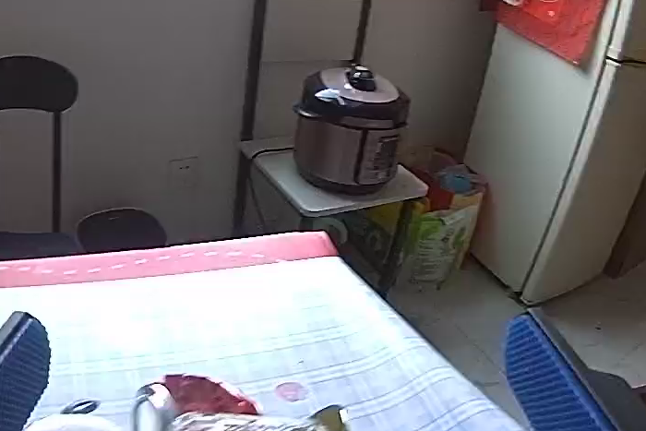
In a top-to-bottom list of what's in the photo, would the red wrapper be placed after the pressure cooker?
Answer:
Yes
If the fridge at (582, 85) were knocked straight sideways toward the farther of the photo's left and right edges, which edge would it head for, right or left?
Answer:
Left
Would a robot that believes the pressure cooker is further left than the red wrapper in this view be mistaken?
Answer:
Yes
In a camera coordinate system whose z axis points into the scene, would the red wrapper sit at a lower z than the pressure cooker?
Answer:
Yes
Between the red wrapper and the pressure cooker, which would min() with key set to pixel x return, the red wrapper or the pressure cooker?
Answer:
The red wrapper
